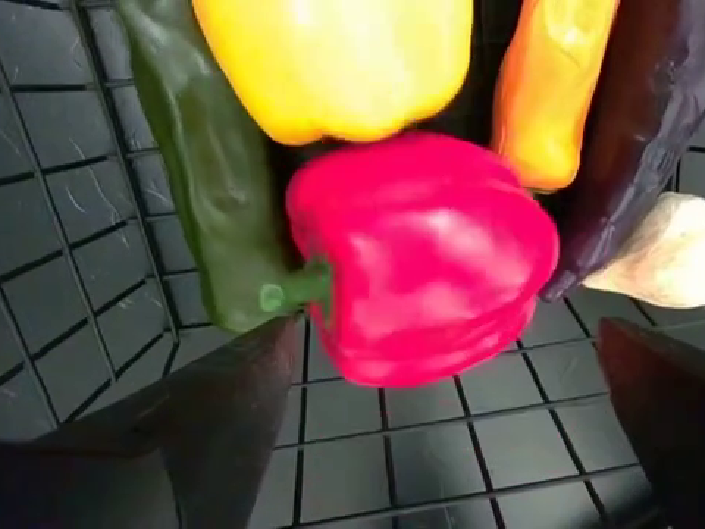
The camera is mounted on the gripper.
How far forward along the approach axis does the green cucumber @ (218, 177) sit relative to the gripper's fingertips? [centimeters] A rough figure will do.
6 centimeters.
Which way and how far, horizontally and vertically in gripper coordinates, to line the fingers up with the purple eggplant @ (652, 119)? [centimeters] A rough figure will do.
7 centimeters to the right; 4 centimeters up.
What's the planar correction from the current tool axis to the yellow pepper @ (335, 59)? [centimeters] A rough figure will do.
3 centimeters to the left; 6 centimeters up.
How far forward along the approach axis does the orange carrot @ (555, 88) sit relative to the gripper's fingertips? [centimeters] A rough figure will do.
7 centimeters.
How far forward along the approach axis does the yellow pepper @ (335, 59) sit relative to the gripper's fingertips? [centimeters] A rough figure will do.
4 centimeters.
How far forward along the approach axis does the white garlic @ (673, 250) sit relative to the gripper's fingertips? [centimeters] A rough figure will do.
8 centimeters.
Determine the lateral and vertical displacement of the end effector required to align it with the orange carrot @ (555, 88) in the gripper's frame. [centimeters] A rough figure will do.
4 centimeters to the right; 5 centimeters up.
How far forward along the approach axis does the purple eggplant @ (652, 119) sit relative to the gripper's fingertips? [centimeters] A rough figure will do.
7 centimeters.
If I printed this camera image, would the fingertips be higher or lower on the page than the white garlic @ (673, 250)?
Lower.
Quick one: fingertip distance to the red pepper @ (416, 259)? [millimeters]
28 millimeters.
